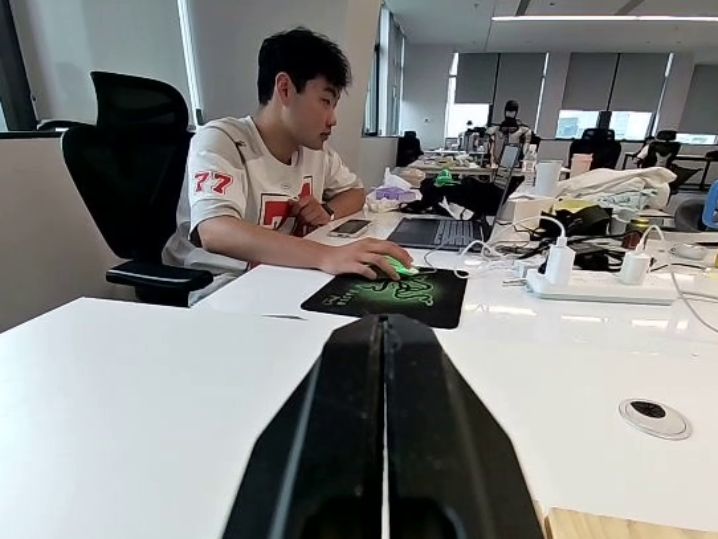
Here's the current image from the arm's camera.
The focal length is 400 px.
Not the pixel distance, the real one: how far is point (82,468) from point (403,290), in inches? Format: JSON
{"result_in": 19.4}
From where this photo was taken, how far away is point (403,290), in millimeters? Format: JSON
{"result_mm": 690}
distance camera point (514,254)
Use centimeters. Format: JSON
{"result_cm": 90.3}
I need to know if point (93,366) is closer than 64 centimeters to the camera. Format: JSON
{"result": true}
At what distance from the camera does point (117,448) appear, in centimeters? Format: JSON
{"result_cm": 32.8}
